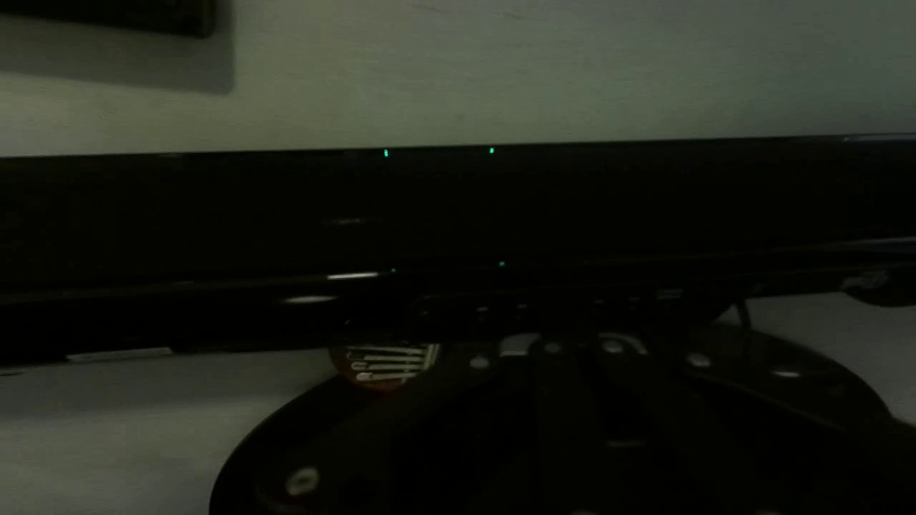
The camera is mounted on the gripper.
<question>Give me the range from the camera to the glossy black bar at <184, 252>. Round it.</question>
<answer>About 6 inches.</answer>
